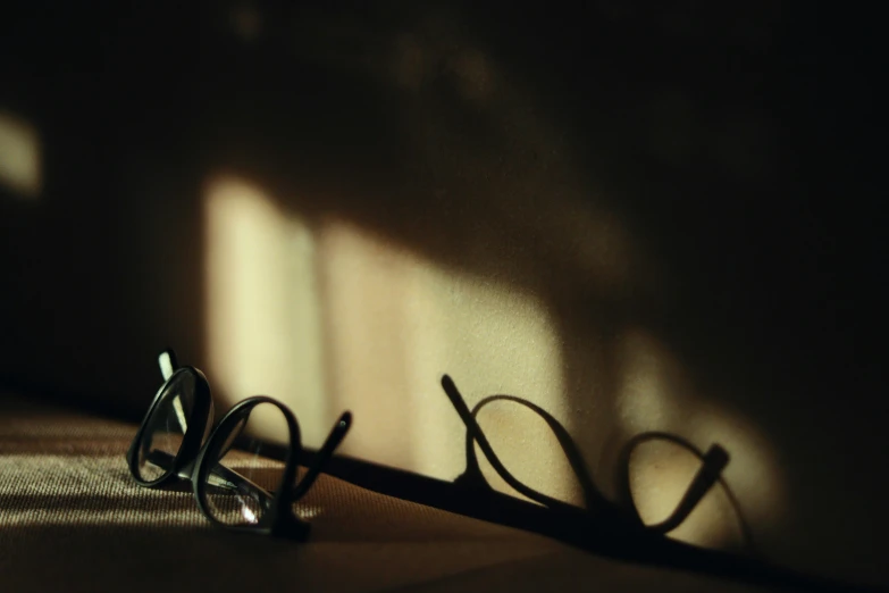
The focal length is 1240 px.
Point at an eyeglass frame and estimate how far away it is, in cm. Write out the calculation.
Location: (212, 435)
Edge pixels: (149, 408), (305, 492)
Size in pixels = √((305 − 149)² + (492 − 408)²) = 177 px
Actual size ≈ 11.2 cm
Depth = focal length × actual size / size in pixels = 1240 × 11.2 / 177 = 78.5 cm
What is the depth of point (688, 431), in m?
0.731
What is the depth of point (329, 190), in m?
0.942
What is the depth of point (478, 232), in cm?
83.9
